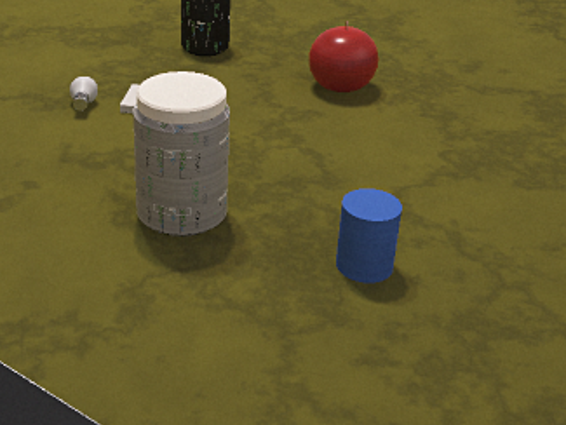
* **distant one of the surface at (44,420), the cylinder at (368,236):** The cylinder at (368,236)
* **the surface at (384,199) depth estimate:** 0.741 m
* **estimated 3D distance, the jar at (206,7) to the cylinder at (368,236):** 0.482 m
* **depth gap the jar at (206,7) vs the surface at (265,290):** 0.350 m
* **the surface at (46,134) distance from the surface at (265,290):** 0.347 m
